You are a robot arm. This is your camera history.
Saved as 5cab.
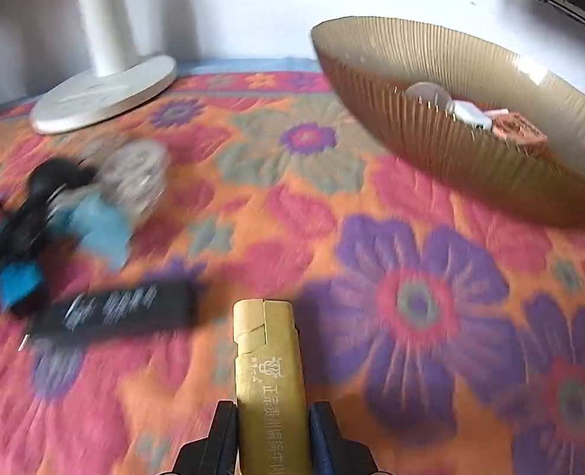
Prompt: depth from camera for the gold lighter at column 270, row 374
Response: About 0.116 m

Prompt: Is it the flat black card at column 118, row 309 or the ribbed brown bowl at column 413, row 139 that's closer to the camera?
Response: The flat black card

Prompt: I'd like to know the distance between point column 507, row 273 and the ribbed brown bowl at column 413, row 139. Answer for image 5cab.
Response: About 0.085 m

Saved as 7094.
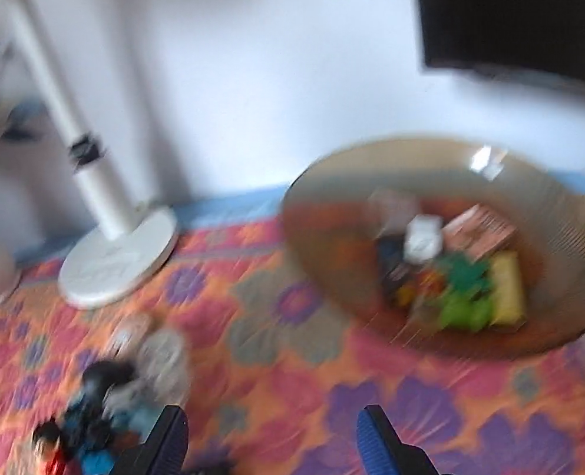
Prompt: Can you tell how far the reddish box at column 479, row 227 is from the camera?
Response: About 0.304 m

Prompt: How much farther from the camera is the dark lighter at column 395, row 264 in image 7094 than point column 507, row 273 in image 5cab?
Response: 0.127 m

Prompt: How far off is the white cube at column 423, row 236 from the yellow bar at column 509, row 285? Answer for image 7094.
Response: About 0.085 m

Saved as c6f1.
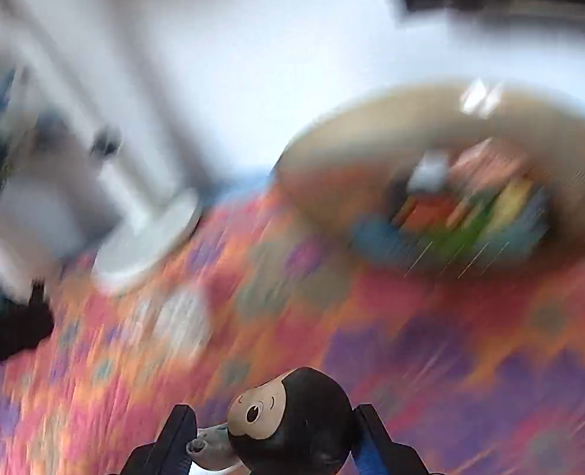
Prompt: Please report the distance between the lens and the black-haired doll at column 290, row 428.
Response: About 0.092 m

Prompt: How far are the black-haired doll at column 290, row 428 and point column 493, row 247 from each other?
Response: About 0.187 m

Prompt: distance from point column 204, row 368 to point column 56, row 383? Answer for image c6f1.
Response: About 0.186 m

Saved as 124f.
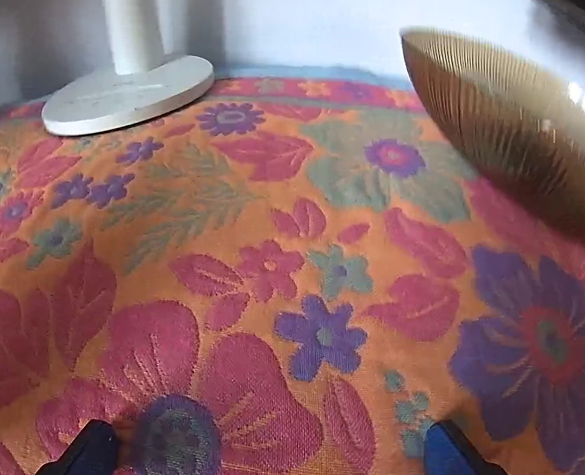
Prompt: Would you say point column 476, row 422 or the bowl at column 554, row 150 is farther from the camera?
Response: The bowl at column 554, row 150

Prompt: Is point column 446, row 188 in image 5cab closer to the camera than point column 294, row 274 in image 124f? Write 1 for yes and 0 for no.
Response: 0

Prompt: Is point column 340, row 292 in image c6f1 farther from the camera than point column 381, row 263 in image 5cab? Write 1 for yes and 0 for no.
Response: 1

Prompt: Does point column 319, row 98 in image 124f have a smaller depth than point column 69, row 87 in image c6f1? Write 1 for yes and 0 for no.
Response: 1

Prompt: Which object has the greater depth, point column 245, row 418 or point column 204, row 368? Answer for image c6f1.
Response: Point column 204, row 368

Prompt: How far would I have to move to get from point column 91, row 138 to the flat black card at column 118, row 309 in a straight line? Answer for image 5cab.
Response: About 0.196 m

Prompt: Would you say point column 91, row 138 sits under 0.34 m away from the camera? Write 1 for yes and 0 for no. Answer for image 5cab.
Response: 1

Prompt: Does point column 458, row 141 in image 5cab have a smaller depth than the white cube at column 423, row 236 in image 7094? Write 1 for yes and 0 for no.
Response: 1

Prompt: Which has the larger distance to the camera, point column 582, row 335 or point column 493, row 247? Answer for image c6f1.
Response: Point column 493, row 247

